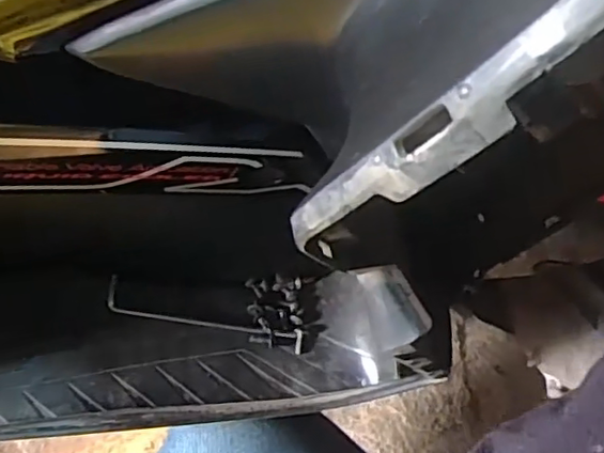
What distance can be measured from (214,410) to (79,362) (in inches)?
3.85

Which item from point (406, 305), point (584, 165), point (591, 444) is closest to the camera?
point (591, 444)

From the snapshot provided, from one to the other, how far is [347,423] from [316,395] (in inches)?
9.57

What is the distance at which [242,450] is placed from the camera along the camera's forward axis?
44.8 centimetres

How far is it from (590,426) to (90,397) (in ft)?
1.095

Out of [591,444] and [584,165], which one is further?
[584,165]

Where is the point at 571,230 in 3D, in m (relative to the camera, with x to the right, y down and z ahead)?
(0.308, 0.004, 0.749)

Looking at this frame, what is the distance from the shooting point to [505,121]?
0.119 m

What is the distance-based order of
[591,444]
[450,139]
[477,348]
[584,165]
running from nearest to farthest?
[450,139] < [591,444] < [584,165] < [477,348]

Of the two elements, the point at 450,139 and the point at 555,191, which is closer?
the point at 450,139

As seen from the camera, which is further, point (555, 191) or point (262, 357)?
point (262, 357)

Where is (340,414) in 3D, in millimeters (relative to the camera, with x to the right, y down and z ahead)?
(41, 199, 688)

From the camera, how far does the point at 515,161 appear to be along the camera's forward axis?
370 mm

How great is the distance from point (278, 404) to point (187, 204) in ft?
0.512

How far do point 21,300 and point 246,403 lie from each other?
0.270 meters

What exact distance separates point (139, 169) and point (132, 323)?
0.150 m

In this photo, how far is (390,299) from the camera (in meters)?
0.237

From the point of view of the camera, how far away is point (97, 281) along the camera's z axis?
0.456 meters

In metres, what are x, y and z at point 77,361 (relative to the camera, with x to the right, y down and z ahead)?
(-0.153, 0.092, 0.437)

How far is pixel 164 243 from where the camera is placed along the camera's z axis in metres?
0.472

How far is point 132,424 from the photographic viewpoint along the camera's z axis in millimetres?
436

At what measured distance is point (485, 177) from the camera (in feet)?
1.305

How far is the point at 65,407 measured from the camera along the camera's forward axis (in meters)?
0.420
